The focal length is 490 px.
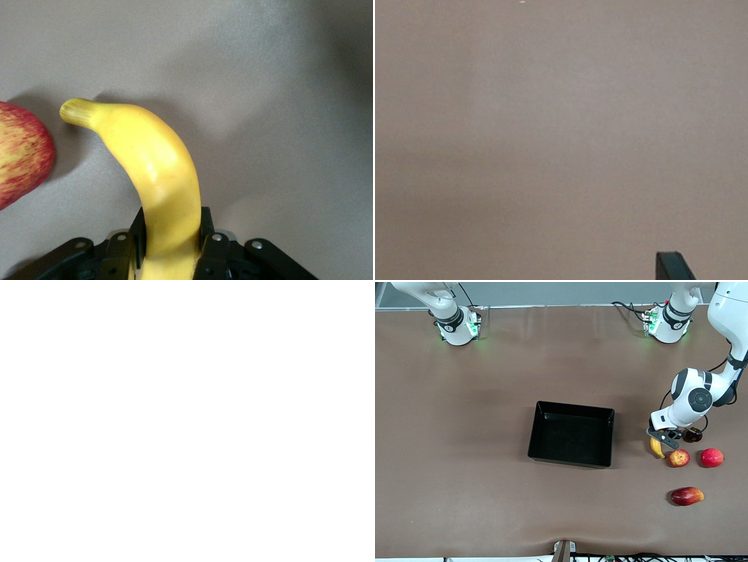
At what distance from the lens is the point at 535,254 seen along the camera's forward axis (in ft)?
2.192

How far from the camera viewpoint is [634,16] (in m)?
0.659

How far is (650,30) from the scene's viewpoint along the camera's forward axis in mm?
662

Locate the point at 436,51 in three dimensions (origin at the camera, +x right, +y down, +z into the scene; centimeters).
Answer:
(-16.7, -11.9, 64.5)

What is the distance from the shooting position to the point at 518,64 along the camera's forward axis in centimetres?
65.4

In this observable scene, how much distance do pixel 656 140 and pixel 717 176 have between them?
9.4 cm

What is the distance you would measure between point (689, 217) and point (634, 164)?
0.335ft

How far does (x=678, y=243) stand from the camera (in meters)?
0.680

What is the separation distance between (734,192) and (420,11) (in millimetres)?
488

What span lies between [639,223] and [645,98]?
166 millimetres

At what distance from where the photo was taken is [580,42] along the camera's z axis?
25.86 inches

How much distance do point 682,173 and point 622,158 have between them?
83mm

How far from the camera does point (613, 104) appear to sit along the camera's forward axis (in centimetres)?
66.5

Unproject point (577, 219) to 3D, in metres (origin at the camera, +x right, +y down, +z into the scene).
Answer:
(0.021, 0.103, 0.670)

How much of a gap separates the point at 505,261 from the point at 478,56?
27.3 cm

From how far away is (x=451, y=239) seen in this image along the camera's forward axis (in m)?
0.661

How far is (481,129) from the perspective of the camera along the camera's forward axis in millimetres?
655

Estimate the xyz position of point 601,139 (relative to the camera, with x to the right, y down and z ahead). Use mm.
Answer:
(52, -2, 666)
